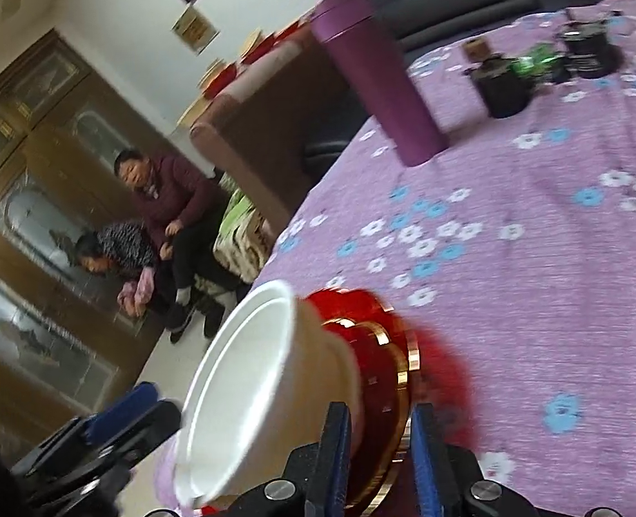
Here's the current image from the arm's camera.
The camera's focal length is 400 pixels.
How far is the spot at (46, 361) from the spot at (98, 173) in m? 1.49 metres
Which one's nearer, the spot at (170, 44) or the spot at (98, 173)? the spot at (170, 44)
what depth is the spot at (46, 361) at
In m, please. 2.44 metres
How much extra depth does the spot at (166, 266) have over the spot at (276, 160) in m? 0.73 metres
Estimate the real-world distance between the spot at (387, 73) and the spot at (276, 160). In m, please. 1.18 metres
